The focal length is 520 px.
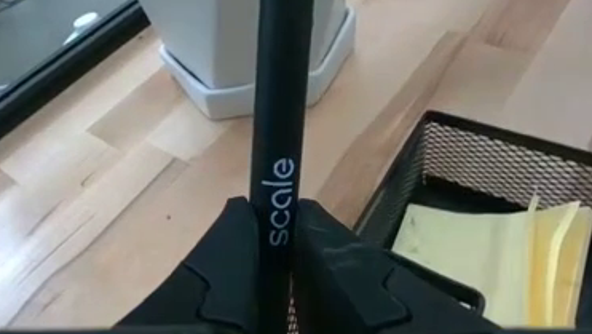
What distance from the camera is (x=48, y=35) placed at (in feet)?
6.83

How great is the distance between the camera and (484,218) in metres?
0.24

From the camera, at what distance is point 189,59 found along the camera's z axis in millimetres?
311

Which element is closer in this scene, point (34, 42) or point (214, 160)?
point (214, 160)

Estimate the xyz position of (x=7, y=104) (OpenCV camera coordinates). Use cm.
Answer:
(-20.1, -4.3, 33.4)

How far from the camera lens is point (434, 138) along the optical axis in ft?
0.80

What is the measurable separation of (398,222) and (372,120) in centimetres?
7.4

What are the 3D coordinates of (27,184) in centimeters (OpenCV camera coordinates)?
(-16.6, 1.1, 30.3)

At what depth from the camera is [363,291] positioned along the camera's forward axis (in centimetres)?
6.9

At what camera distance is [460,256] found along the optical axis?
23.5 centimetres

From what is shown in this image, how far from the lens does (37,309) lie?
245mm

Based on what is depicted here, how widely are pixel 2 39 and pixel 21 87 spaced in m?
2.17

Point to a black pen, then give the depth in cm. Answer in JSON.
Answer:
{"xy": [278, 80], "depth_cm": 9.3}

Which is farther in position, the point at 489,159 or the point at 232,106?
the point at 232,106

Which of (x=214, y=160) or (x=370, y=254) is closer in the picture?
(x=370, y=254)

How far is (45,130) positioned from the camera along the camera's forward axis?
337mm

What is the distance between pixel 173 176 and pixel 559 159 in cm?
19.0

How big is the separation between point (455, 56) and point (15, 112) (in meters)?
0.30
